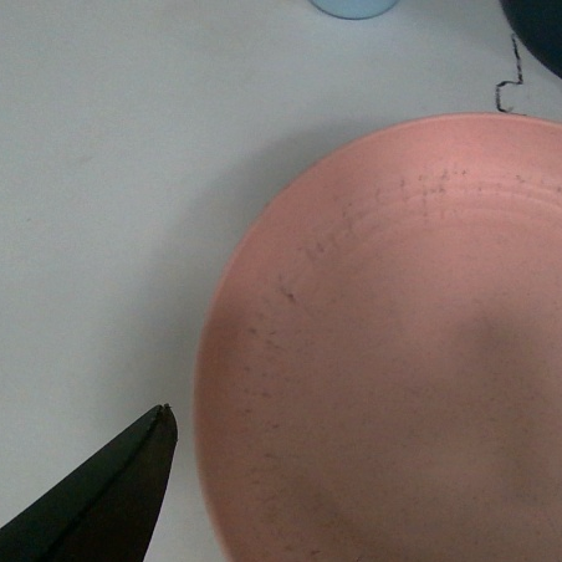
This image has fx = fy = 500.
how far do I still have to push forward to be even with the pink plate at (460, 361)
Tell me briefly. 8.5 centimetres or so.
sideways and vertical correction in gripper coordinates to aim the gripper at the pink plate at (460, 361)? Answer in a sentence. Move the gripper 4.7 centimetres to the right and 5.0 centimetres down.
